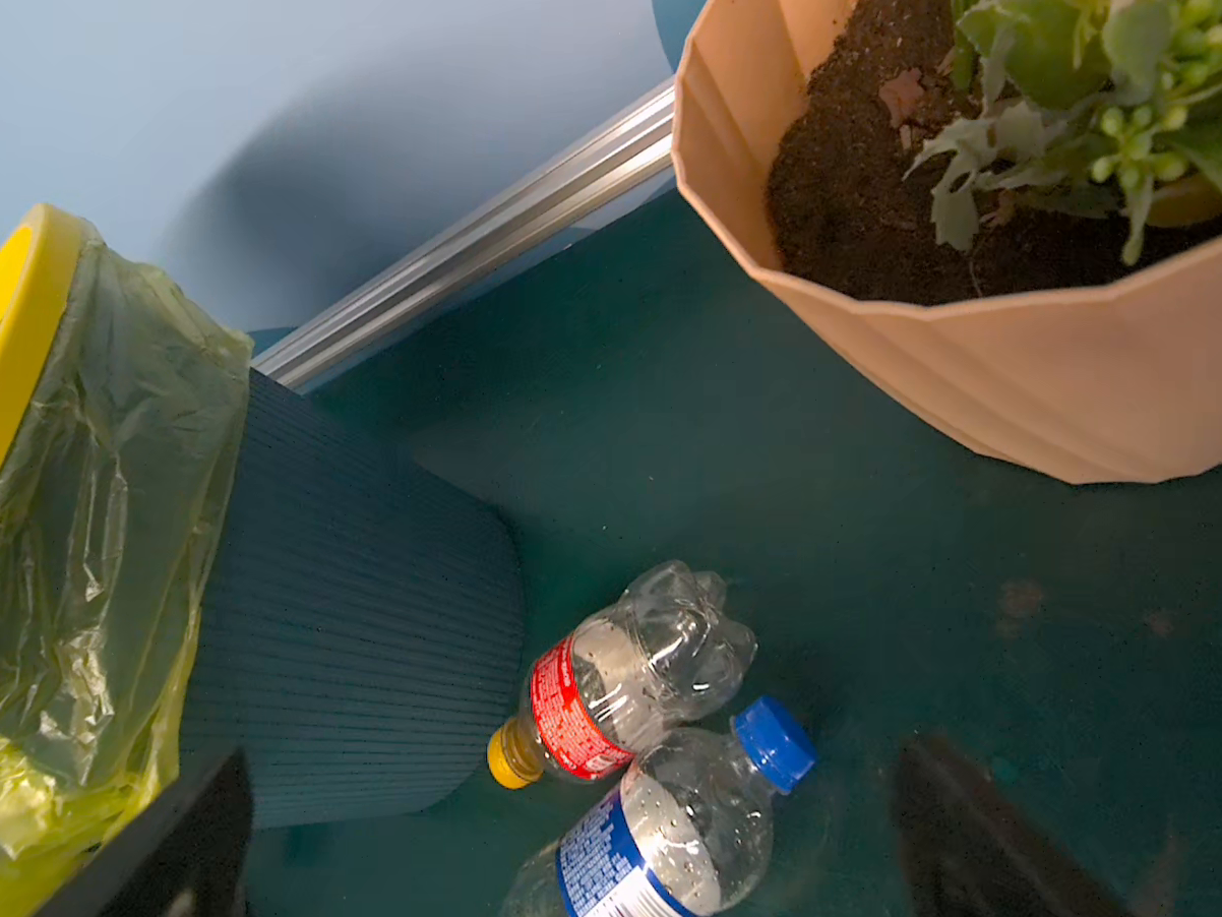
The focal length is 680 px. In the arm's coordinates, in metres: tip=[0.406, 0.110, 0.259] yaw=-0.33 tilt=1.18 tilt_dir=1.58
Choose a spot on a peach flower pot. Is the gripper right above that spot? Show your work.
Peach flower pot: at (1134, 379)
Where the gripper would land: (961, 832)
Offset right in the image: about 0.093 m
Offset up in the image: about 0.080 m
Image right, in the arm's axes = (cos(yaw), sin(yaw)) = (cos(-0.33), sin(-0.33)) = (0.946, -0.324)
Image up, in the arm's axes = (-sin(yaw), cos(yaw)) = (0.324, 0.946)
Move = offset right * image right + offset up * image up = 0.093 * (0.946, -0.324) + 0.080 * (0.324, 0.946) = (0.114, 0.046) m
Goal = tip + move = (0.406, 0.110) + (0.114, 0.046) = (0.520, 0.156) m
Distance to move = sqrt(0.114^2 + 0.046^2) = 0.123 m
Lined up (within 0.02 m)? 0.123 >= 0.02, so no
